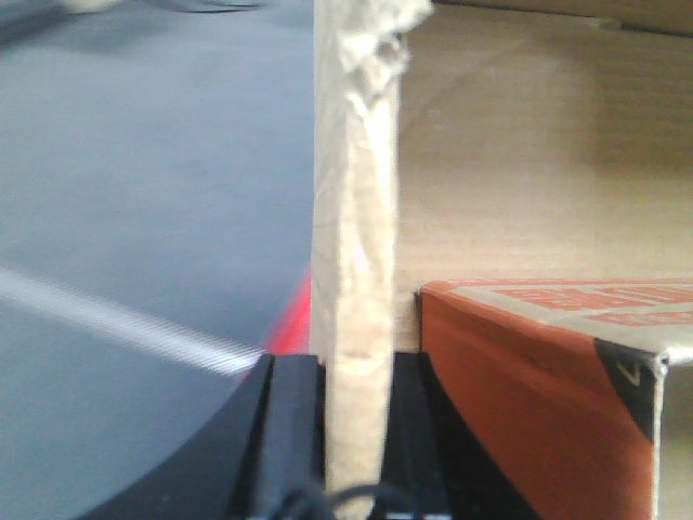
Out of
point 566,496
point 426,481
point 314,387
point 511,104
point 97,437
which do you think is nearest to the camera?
point 426,481

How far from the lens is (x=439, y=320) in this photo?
0.662 feet

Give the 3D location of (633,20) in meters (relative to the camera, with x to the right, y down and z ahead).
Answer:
(0.160, -0.116, 0.287)

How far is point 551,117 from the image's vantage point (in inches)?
10.85

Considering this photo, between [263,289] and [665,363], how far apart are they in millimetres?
531

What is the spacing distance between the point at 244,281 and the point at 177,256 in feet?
0.304

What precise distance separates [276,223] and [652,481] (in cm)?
62.3

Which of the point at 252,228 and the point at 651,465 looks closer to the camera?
the point at 651,465

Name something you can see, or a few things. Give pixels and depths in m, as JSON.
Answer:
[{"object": "orange-printed carton", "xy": [541, 369], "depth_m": 0.132}]

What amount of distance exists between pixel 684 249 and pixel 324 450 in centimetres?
27.3

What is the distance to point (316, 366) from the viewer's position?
9.8 cm

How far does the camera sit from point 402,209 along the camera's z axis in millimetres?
273

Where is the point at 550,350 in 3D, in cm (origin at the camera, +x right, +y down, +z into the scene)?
(5.2, 2.7, 12.8)

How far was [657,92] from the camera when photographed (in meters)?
0.298

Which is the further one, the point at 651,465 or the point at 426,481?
the point at 651,465

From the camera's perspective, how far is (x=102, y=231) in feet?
2.257

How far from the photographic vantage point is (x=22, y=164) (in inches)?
31.59

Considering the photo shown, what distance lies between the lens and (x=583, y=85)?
0.283m
